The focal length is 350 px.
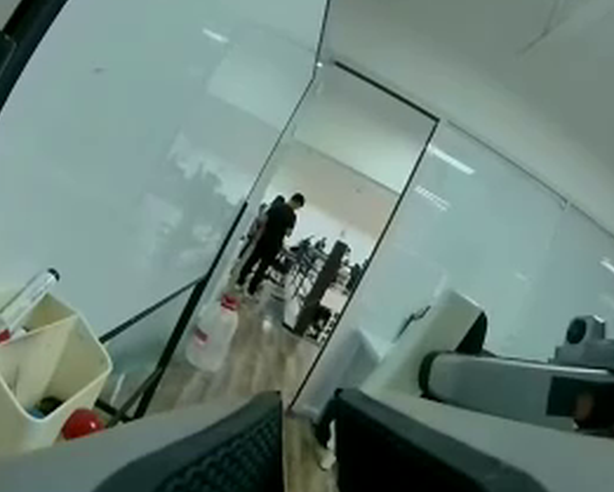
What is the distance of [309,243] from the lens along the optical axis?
4079 mm

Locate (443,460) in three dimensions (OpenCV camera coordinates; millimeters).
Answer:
(28, 45, 66)

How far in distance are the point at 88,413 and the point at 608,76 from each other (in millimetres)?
3761

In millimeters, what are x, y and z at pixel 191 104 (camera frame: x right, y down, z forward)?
(-148, -181, 423)

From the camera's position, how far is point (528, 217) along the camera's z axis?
243.8 cm

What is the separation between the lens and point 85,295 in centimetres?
39.8

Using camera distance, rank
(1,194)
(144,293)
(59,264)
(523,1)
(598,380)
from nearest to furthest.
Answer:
(598,380) < (1,194) < (59,264) < (144,293) < (523,1)

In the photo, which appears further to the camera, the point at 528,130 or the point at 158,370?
the point at 528,130

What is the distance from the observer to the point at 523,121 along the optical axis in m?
2.404

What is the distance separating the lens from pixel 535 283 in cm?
246.4

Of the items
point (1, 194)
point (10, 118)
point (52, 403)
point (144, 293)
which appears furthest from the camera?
point (144, 293)

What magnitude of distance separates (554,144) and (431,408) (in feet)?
10.245

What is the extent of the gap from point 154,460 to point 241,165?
0.917 m

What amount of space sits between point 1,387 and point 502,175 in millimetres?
2845

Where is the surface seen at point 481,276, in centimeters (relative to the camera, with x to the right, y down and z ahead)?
(126.1, 23.1, 244.1)

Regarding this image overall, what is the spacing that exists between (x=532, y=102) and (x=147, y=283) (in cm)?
296.7

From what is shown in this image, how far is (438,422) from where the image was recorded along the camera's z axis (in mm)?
84

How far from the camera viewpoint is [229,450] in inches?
3.09

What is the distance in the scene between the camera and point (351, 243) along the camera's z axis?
3.848m

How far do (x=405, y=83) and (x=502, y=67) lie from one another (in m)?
0.837

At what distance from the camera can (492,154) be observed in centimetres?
241.3

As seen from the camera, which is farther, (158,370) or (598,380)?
(158,370)

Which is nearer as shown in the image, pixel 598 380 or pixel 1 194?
pixel 598 380
